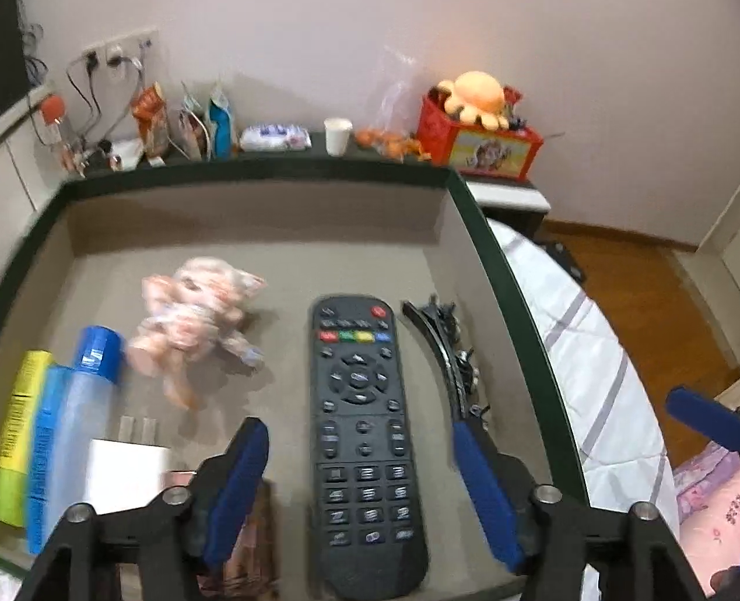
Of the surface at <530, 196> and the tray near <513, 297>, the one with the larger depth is the surface at <530, 196>.
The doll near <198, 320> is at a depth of 5 in.
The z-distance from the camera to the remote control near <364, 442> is 6 in.
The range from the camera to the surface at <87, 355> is 5 in.
